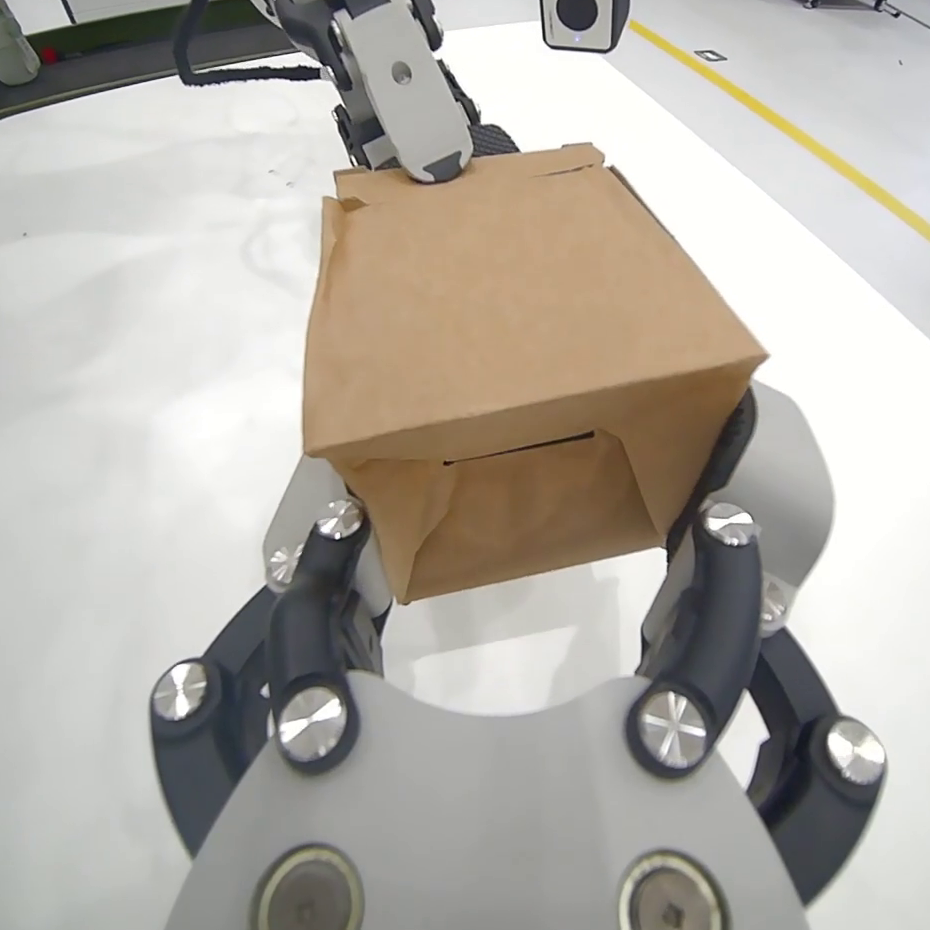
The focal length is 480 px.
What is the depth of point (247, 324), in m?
0.282
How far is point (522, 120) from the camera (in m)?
0.414
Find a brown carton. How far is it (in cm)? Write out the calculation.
Position in the image: (523, 374)
Edges: (304, 395), (757, 344)
Span in pixels = sqrt((757 - 304)^2 + (395 - 344)^2) = 456 px
Physical span ≈ 7.9 cm
Distance = focal length * physical span / span in pixels = 480 * 7.9 / 456 = 8.3 cm
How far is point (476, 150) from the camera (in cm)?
15.8
